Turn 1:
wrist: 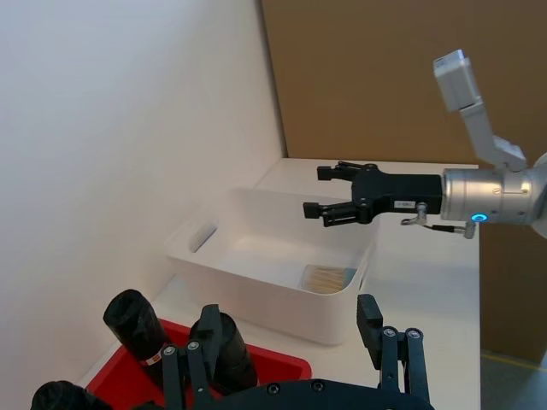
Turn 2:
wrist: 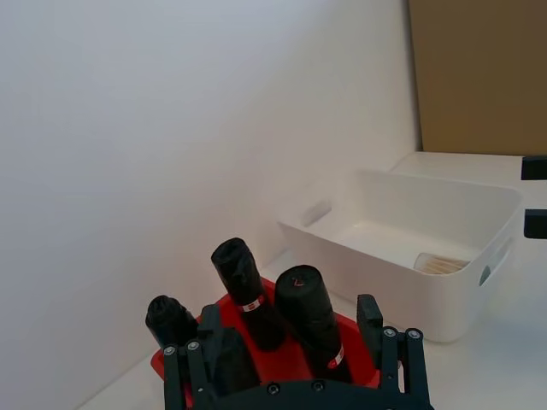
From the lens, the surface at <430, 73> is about 792 mm away.
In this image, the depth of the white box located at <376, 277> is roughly 395 mm.
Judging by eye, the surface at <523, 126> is 700 mm from the camera.
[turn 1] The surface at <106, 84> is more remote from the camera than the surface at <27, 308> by 72 mm.
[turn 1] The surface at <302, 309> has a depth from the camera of 412 mm.
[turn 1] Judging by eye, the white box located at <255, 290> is 434 mm from the camera.
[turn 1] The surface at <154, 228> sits 581 mm from the camera.
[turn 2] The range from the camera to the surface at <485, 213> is 458 mm.
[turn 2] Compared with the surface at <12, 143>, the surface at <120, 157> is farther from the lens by 73 mm.
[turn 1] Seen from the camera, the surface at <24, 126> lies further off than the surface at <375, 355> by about 235 mm.
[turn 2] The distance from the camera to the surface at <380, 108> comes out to 789 mm.
